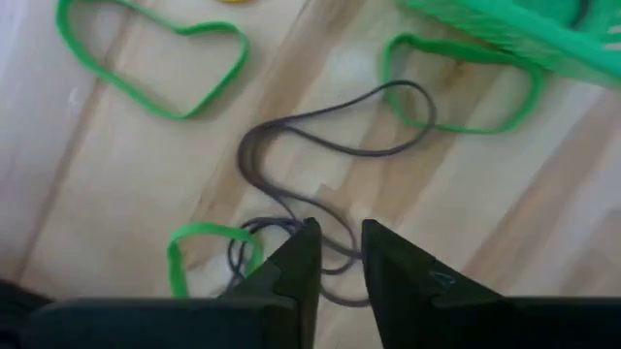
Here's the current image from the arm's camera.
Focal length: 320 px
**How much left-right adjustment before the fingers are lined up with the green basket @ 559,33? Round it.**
Approximately 0.05 metres to the right.

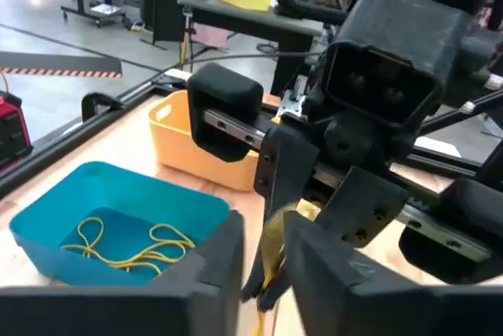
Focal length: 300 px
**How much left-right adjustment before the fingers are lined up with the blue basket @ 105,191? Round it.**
Approximately 0.18 metres to the left.

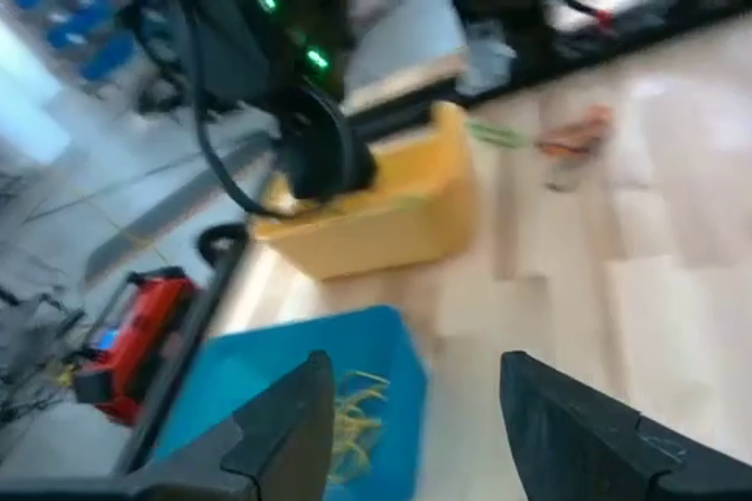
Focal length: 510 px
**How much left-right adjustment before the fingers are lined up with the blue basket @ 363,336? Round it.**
Approximately 0.02 metres to the left.

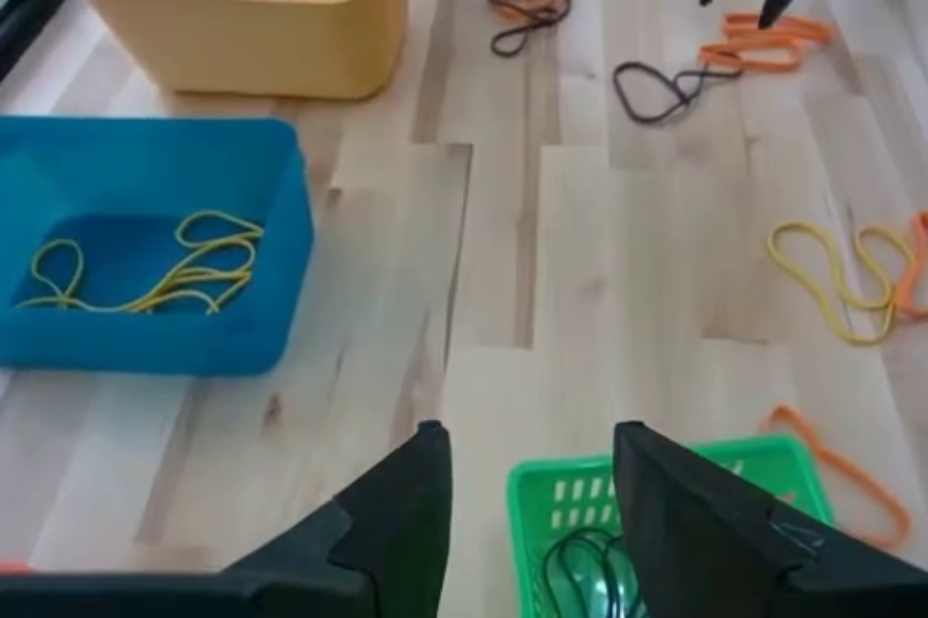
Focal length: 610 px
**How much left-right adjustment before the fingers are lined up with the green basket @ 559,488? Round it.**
Approximately 0.02 metres to the right.

